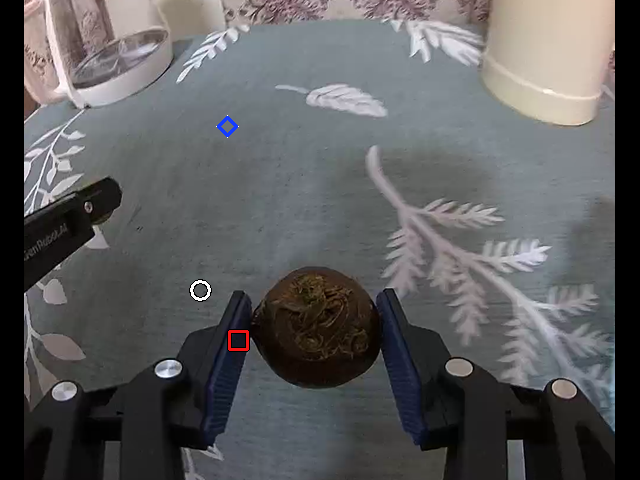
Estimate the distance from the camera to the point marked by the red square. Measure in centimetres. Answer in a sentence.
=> The point marked by the red square sits about 10.1 cm away.
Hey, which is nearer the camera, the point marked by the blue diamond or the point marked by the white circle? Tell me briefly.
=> The point marked by the white circle.
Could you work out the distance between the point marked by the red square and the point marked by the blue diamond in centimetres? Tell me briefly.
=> My estimate is 22.3 cm.
